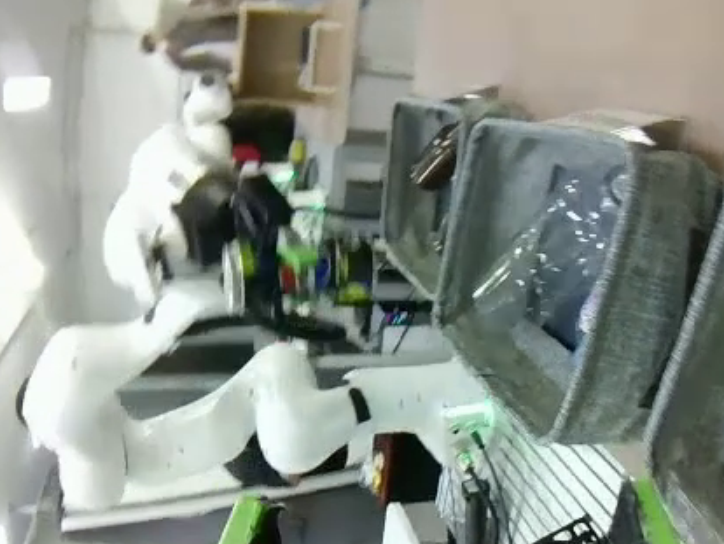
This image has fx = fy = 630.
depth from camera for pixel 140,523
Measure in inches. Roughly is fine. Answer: About 141 inches
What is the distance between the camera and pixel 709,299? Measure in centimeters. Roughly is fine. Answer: About 32 centimeters
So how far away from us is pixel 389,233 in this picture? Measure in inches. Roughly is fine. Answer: About 38 inches
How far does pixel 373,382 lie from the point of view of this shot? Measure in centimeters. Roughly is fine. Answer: About 100 centimeters
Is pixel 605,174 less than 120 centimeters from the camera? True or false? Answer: True
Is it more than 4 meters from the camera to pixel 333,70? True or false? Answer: False
